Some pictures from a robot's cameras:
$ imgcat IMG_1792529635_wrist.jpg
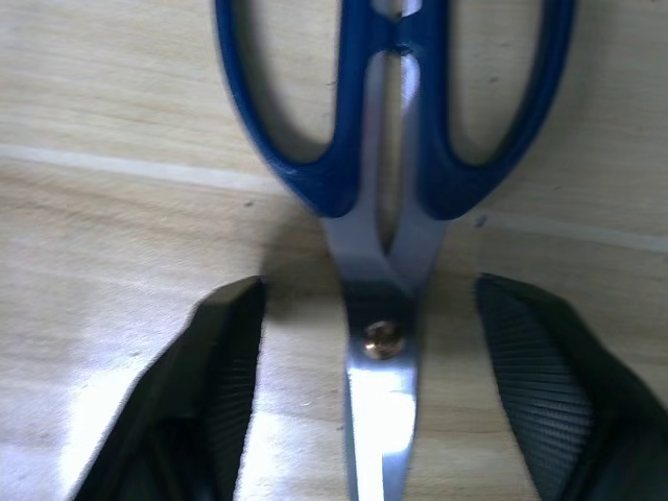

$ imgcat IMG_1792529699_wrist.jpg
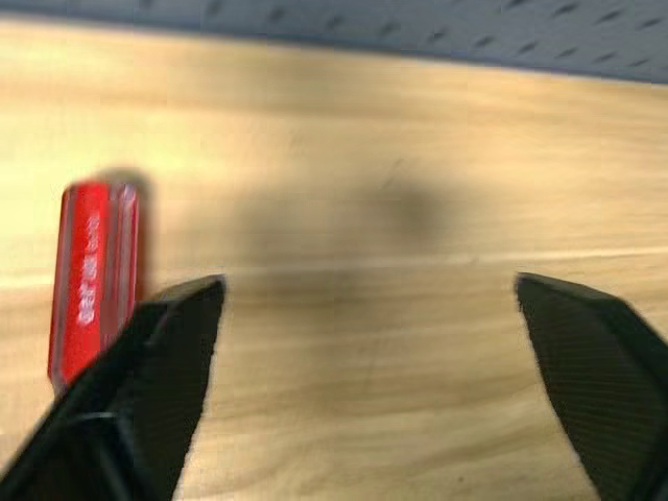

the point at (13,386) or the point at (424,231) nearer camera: The point at (13,386).
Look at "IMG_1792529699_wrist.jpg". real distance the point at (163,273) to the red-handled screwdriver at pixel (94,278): 0.023 meters.
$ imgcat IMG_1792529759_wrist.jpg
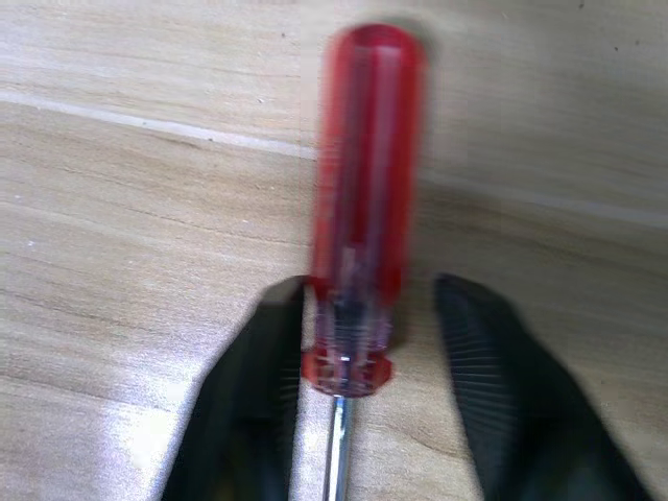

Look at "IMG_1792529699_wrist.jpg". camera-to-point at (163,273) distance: 0.150 meters.
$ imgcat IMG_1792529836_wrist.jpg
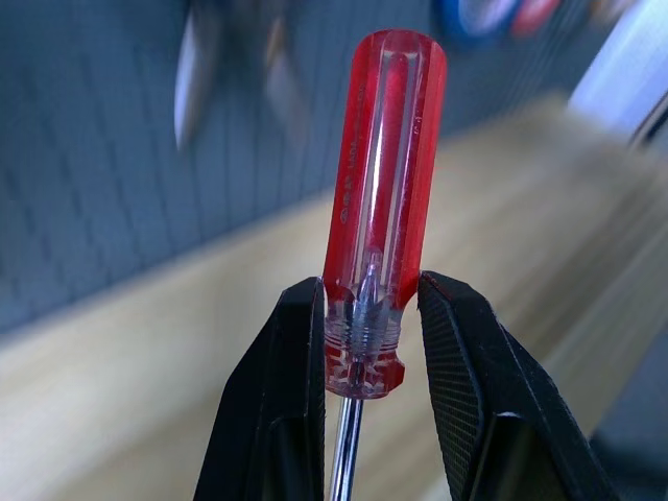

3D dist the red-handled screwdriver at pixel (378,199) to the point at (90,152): 0.203 meters.
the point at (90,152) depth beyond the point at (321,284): 0.128 meters.
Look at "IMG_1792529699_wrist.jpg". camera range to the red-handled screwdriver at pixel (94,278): 0.132 meters.
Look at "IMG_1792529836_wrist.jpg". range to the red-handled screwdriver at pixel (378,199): 0.100 meters.
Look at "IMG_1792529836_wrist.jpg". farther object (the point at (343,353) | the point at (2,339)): The point at (2,339).
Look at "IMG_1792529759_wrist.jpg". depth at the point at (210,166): 0.114 meters.
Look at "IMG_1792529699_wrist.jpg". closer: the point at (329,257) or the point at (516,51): The point at (329,257).
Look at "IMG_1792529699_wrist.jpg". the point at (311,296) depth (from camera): 0.160 meters.
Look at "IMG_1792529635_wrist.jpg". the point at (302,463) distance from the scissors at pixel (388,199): 0.073 meters.
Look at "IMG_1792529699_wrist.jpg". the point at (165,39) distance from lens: 0.174 meters.
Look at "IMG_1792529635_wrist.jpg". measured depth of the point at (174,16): 0.099 meters.
